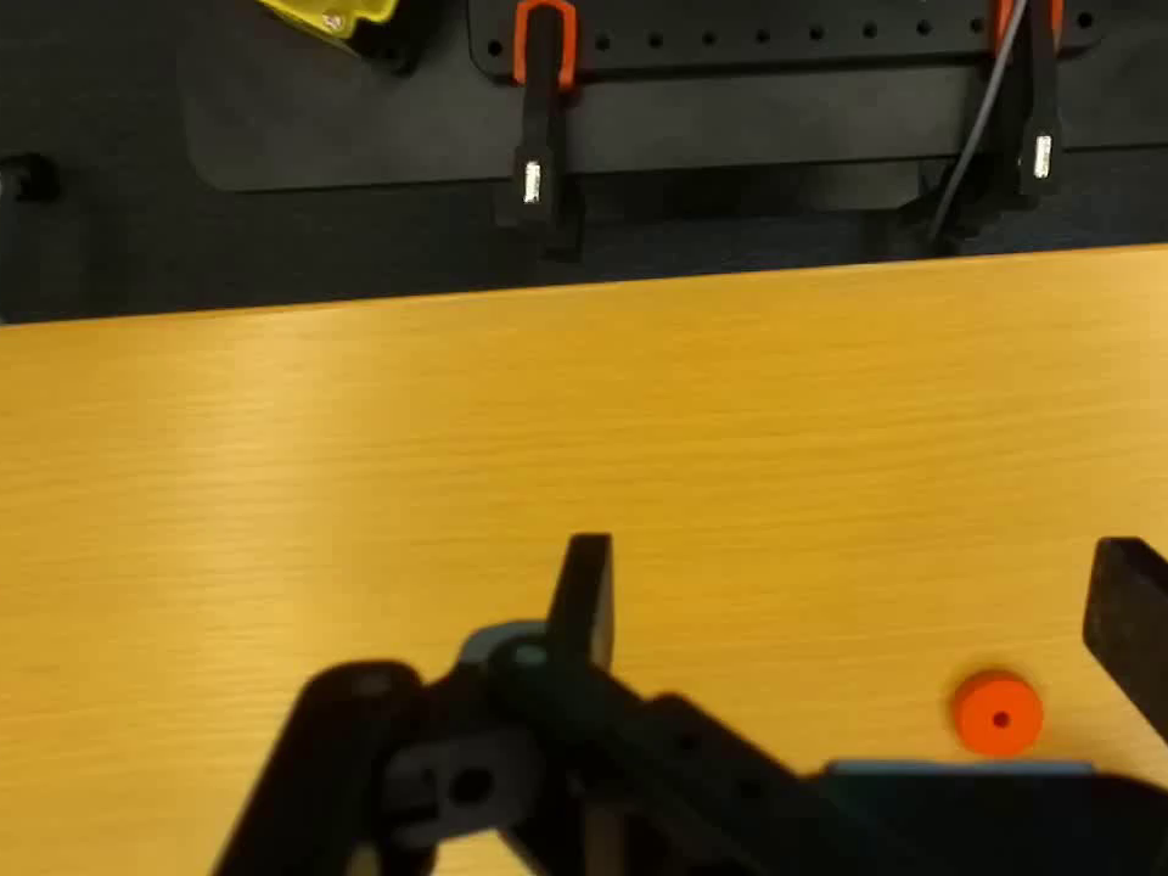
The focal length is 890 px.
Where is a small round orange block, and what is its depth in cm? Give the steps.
Position in the image: (999, 709)
Endpoints: (952, 714), (1043, 714)
Apparent size = 1043 − 952 = 91 px
True size ≈ 3.8 cm
Distance = focal length × true size ÷ apparent size = 890 × 3.8 ÷ 91 = 37.2 cm
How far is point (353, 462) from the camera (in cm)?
37.4
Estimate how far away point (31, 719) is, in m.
0.394
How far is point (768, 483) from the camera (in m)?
0.373
